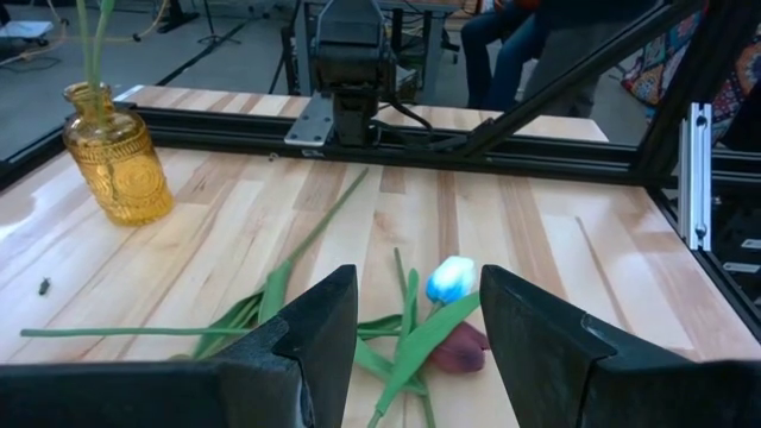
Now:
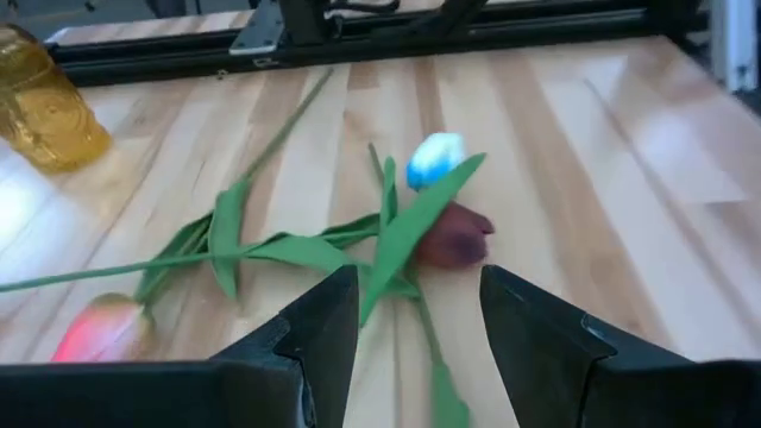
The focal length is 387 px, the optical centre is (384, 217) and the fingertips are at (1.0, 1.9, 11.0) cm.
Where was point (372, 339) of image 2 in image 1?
[386, 423]
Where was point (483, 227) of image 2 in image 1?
[483, 344]
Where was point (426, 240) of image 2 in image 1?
[438, 349]
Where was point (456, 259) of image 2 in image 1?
[459, 367]
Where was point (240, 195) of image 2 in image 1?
[284, 278]
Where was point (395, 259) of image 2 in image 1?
[412, 363]
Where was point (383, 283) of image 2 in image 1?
[401, 383]
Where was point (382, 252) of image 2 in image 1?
[402, 355]
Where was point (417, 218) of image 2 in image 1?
[434, 331]
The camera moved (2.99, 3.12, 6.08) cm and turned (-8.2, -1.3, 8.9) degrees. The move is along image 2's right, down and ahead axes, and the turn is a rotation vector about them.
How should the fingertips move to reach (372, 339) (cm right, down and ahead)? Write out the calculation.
Match in image 1: (386, 423)
Lens distortion: small
With the camera's turn undone = (386, 423) rotated by (8.2, 1.3, -8.9) degrees = (420, 354)
Parallax in x = 420 - 372 = 48 px
Pixels from centre = 420 - 384 = 36 px
Depth = (focal length * move right - pixels from centre * move ahead) / parallax = (387 * 2.99 - 36 * 6.08) / 48 = (1157.13 - 218.88) / 48 = 938.25 / 48 = 19.5 cm
Right of the camera = (x - centre x) * depth / focal length = (372 - 384) * 19.5 / 387 = -0.6 cm
Down from the camera = (y - centre y) * depth / focal length = (339 - 217) * 19.5 / 387 = 6.1 cm
Offset = (right, down, depth) - fingertips = (-0.6, 6.1, 19.5) - (1.0, 1.9, 11.0) = (-1.6, 4.2, 8.5) cm
Between the fingers? no
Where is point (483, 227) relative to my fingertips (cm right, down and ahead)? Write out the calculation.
Match in image 1: (483, 344)
Lens distortion: small
With the camera's turn undone = (483, 344) rotated by (8.2, 1.3, -8.9) degrees = (503, 269)
Parallax in y = 269 - 227 = 42 px
Pixels from centre = 269 - 217 = 52 px
Depth = (focal length * move down - pixels from centre * move ahead) / parallax = (387 * 3.12 - 52 * 6.08) / 42 = (1207.44 - 316.16) / 42 = 891.28 / 42 = 21.2 cm
Right of the camera = (x - centre x) * depth / focal length = (483 - 384) * 21.2 / 387 = 5.4 cm
Down from the camera = (y - centre y) * depth / focal length = (227 - 217) * 21.2 / 387 = 0.5 cm
Offset = (right, down, depth) - fingertips = (5.4, 0.5, 21.2) - (1.0, 1.9, 11.0) = (4.4, -1.4, 10.2) cm
Between the fingers? no
